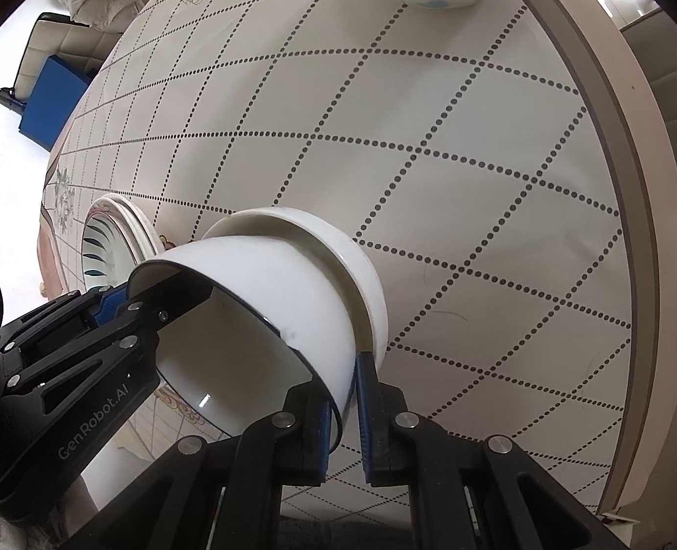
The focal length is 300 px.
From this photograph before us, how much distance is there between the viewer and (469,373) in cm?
16.8

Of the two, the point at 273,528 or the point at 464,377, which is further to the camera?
the point at 464,377

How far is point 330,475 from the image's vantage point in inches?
9.82

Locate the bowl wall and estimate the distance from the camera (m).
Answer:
[276, 284], 0.100 m

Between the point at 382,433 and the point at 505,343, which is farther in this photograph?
the point at 505,343

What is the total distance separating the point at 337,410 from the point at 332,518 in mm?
312

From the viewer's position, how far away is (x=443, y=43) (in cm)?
12.2

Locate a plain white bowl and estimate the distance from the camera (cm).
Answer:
(340,254), 12.9 cm

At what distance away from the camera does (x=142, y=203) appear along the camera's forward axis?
25.4 centimetres

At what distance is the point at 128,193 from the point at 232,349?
0.230 meters

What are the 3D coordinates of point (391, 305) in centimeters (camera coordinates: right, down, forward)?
(3.1, 1.8, 17.8)

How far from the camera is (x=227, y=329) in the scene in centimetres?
17.0

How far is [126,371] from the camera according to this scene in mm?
72

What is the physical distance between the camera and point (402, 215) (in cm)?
16.1

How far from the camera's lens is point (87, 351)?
0.072 metres

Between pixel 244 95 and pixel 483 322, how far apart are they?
0.214 m

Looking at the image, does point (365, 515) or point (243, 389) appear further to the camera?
point (365, 515)

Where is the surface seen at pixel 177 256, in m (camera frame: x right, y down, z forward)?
(-0.060, -0.007, 0.101)

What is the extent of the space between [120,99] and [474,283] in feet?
1.303
